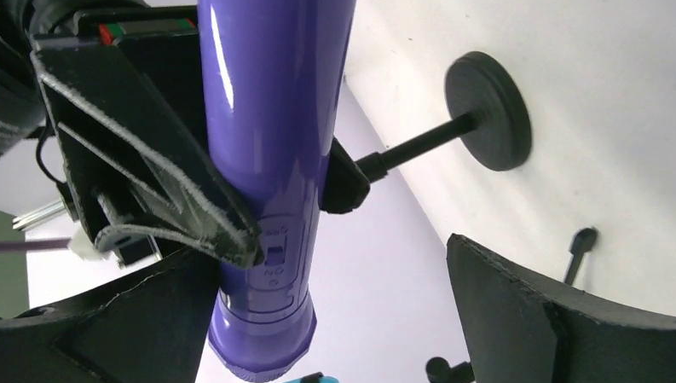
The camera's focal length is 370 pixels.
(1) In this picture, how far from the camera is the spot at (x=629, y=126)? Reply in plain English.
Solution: 20.1 cm or so.
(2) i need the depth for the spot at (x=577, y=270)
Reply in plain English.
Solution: Its depth is about 29.6 cm.
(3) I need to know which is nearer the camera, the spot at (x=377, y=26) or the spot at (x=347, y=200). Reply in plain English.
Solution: The spot at (x=347, y=200), I think.
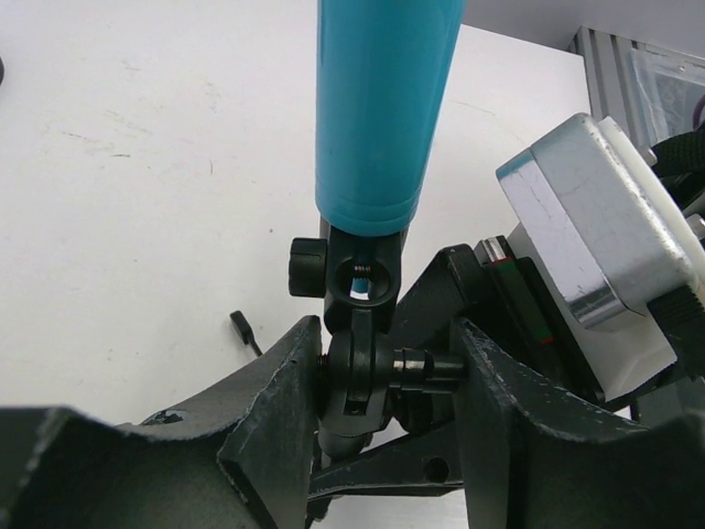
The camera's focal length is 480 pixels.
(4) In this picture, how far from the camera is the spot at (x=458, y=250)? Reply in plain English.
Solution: 15.9 cm or so.
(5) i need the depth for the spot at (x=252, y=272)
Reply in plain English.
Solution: Its depth is about 35.4 cm.
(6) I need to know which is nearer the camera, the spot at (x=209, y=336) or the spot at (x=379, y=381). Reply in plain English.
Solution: The spot at (x=379, y=381), I think.
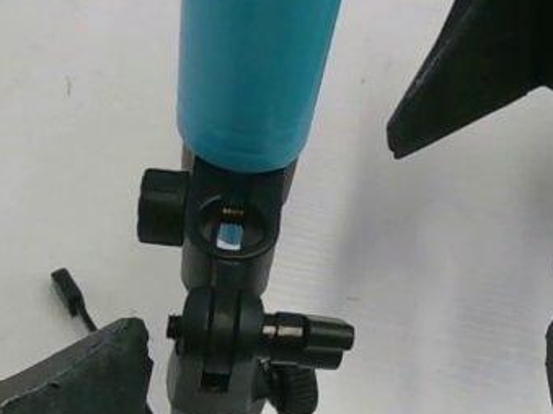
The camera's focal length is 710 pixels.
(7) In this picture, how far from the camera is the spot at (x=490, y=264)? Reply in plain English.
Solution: 38.7 cm or so.
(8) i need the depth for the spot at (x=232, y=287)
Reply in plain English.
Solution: Its depth is about 14.4 cm.
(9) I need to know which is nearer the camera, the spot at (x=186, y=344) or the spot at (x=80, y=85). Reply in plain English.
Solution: The spot at (x=186, y=344), I think.
